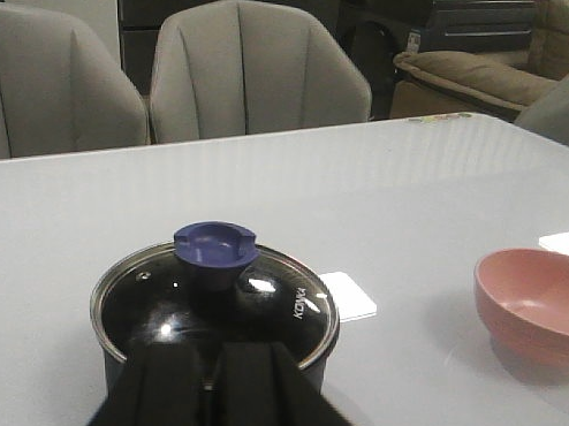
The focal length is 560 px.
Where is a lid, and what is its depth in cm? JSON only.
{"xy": [206, 289], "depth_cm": 37.3}
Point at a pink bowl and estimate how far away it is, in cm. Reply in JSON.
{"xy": [524, 286], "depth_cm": 52.5}
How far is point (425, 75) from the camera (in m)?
1.815
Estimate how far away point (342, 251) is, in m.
0.639
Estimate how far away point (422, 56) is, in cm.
187.2
